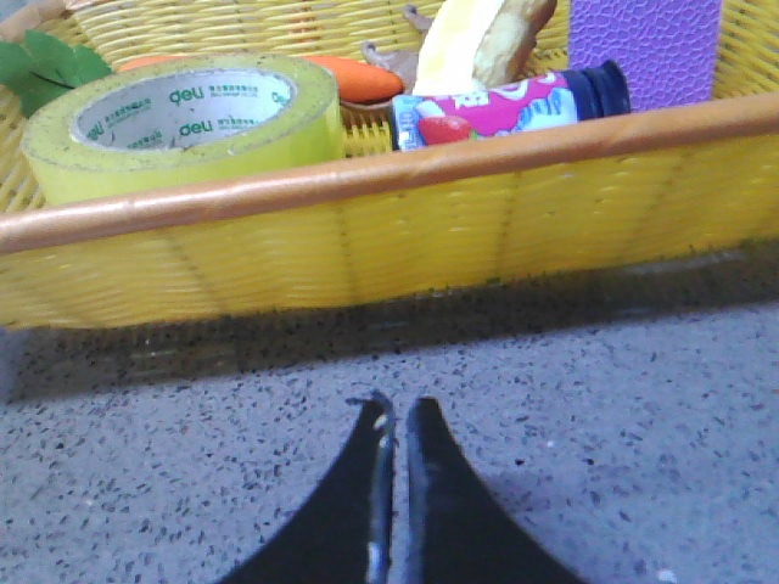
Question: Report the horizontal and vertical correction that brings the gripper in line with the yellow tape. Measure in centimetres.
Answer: 8.8 cm left, then 4.4 cm up.

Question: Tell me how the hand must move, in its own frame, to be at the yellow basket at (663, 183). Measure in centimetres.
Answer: 7.0 cm right, then 4.0 cm up, then 5.4 cm forward.

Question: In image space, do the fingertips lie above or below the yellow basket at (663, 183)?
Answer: Below.

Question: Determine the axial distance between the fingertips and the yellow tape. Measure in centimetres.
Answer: Roughly 17.3 cm.

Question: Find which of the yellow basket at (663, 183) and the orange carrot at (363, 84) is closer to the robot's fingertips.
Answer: The yellow basket.

